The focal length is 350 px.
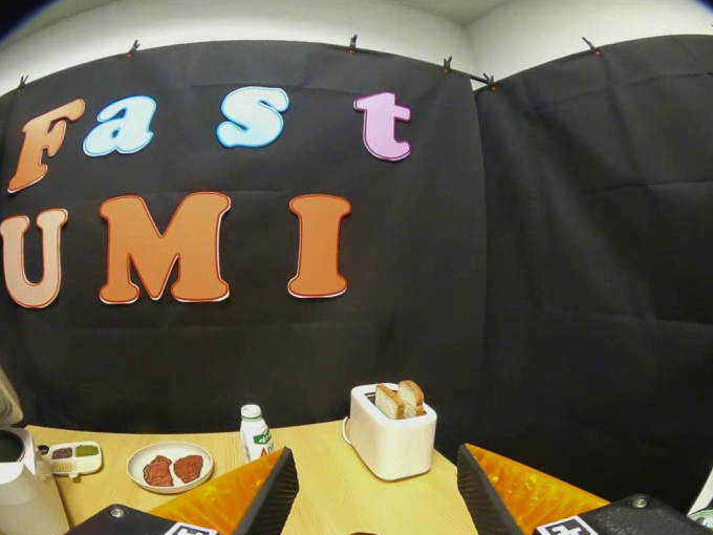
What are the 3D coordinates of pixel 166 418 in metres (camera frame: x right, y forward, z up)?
(-0.537, 0.733, -0.451)

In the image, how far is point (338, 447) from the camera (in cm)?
63.8

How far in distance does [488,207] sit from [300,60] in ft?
2.738

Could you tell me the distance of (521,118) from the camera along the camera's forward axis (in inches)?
36.94

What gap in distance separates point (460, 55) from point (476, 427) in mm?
2177

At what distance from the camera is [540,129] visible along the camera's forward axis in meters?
0.870

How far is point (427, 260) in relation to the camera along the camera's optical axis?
1.004m

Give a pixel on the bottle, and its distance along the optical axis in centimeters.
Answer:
(256, 432), 48.4 centimeters

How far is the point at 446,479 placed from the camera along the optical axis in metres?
0.474

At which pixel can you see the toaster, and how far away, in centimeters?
(389, 439), 48.1 centimeters

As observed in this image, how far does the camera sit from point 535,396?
2.555 feet

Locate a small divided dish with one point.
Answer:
(73,457)

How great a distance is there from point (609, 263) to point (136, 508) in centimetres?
117.5

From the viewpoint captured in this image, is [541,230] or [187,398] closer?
[187,398]

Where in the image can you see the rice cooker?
(7, 492)

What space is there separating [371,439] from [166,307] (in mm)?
606

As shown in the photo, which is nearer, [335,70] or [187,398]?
[187,398]

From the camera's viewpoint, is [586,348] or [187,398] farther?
[187,398]

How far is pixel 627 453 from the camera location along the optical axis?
473 mm

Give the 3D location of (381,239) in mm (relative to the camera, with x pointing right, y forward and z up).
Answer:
(70, 964, 92)

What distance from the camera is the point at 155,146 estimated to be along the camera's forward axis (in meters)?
0.733
